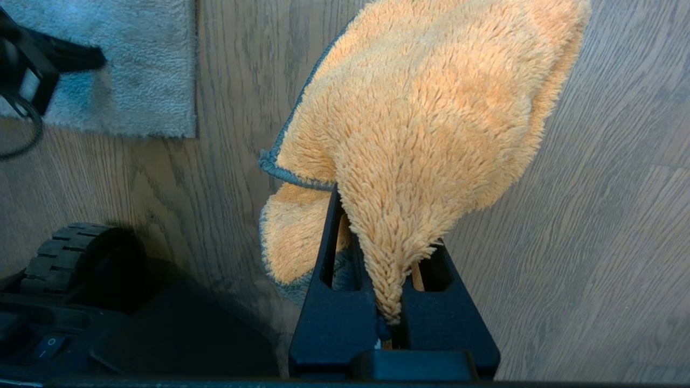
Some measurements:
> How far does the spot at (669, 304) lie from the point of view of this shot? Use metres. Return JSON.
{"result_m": 0.474}
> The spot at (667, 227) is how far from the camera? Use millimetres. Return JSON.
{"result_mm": 426}
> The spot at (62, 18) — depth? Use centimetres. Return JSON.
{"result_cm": 37.1}
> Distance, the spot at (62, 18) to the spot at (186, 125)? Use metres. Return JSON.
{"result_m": 0.165}
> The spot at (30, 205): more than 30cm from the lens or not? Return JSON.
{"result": true}
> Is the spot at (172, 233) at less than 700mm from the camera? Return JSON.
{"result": true}
